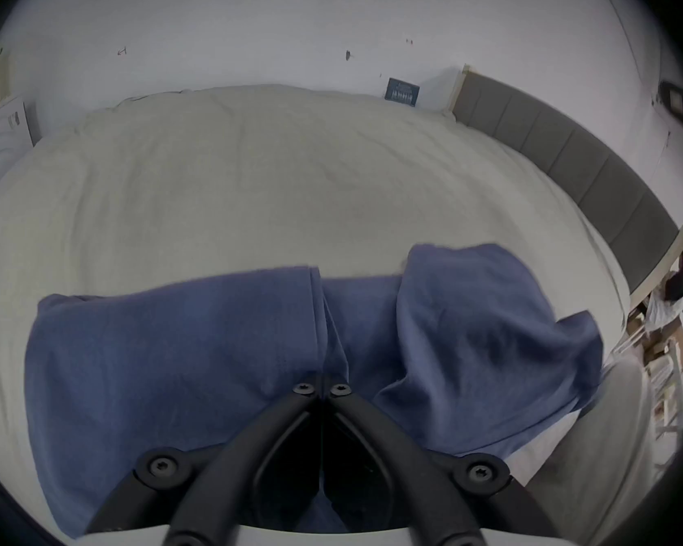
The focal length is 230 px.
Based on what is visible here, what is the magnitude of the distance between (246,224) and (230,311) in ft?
0.310

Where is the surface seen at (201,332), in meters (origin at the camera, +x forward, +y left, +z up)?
(0.097, 0.068, -0.029)

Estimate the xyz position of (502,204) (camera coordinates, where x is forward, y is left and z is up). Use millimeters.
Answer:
(345, -293, 122)

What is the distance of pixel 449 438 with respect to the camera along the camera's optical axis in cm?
10.4

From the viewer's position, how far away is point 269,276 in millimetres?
121

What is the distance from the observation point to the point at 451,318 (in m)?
0.134

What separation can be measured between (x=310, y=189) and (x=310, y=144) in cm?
12.5

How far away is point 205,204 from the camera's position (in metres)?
0.179

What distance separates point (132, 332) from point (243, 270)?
84 mm

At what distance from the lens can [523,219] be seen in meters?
0.339

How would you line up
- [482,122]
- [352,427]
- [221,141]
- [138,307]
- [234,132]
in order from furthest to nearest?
[482,122] → [234,132] → [221,141] → [138,307] → [352,427]

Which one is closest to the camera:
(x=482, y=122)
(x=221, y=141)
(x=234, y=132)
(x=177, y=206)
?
(x=177, y=206)

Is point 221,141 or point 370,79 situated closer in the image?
point 221,141

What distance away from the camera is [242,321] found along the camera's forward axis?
10.5 centimetres

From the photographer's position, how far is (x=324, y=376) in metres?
0.103

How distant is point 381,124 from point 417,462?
0.569 m

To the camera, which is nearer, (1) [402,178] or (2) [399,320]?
(2) [399,320]

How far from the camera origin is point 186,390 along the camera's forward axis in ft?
0.276

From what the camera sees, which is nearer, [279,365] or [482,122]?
[279,365]

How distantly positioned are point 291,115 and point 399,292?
42.7 cm

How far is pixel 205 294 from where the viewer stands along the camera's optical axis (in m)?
0.106

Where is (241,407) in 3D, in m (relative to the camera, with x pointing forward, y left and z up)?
(0.090, 0.045, -0.063)

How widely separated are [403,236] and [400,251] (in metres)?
0.022
